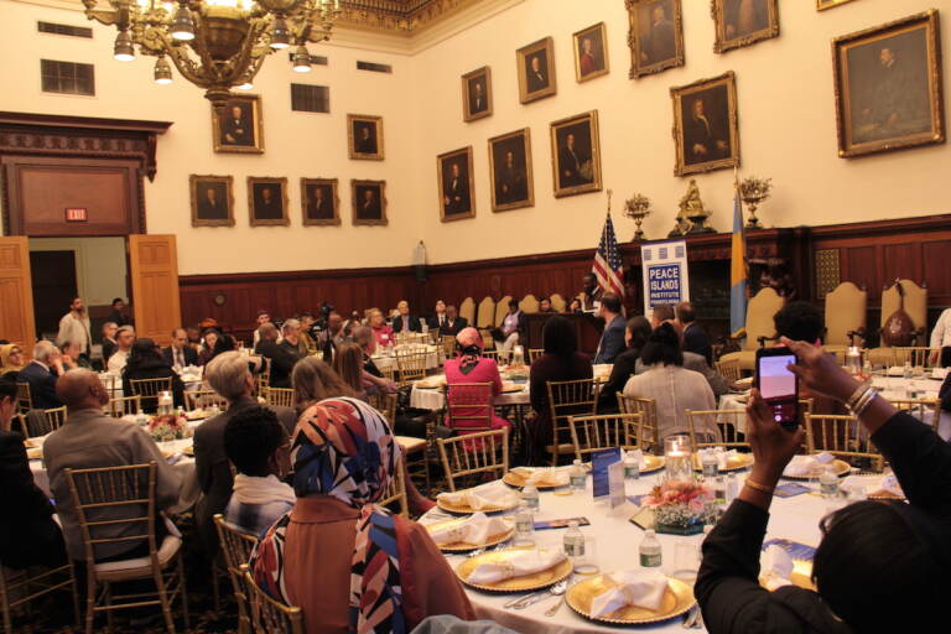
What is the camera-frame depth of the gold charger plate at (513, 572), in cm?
282.0
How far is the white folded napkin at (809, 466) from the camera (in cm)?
388.7
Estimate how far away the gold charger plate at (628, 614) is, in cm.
252.3
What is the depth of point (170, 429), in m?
6.250
